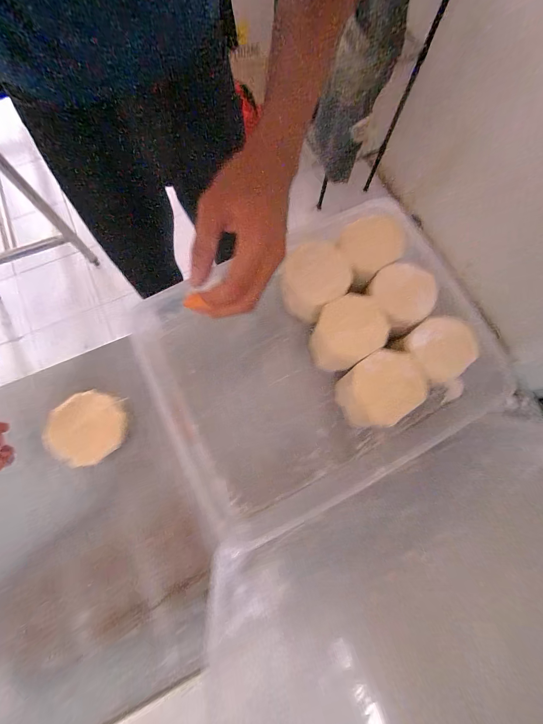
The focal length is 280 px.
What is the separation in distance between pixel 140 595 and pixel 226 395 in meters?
0.242

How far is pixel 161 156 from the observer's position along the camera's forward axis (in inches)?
20.58

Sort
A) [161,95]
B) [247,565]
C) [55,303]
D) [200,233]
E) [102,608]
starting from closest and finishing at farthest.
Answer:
[200,233] → [247,565] → [102,608] → [161,95] → [55,303]

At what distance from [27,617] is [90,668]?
9.0 centimetres

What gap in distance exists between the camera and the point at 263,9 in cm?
39.2

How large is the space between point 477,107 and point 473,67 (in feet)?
0.126

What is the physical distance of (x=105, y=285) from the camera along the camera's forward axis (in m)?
1.265

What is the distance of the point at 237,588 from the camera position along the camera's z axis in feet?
0.828

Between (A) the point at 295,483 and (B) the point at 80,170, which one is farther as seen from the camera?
(B) the point at 80,170

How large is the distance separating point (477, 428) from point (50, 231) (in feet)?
4.662

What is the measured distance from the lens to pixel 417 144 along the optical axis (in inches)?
13.44

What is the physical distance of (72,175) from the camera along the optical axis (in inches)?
19.61

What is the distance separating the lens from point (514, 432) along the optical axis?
0.917 ft

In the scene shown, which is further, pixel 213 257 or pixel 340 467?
pixel 340 467

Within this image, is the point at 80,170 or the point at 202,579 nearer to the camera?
the point at 202,579

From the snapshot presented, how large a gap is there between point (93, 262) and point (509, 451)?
1.490m

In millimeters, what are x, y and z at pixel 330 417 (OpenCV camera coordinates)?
(76, 72, 364)

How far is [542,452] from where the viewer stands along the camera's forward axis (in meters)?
0.258

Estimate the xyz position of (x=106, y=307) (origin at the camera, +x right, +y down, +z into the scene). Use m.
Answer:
(-0.743, -0.245, 1.268)

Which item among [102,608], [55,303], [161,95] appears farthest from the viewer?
[55,303]

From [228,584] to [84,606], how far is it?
0.632 feet

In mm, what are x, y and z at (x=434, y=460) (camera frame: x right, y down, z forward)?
(203, 122, 351)

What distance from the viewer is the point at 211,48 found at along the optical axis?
1.400 feet
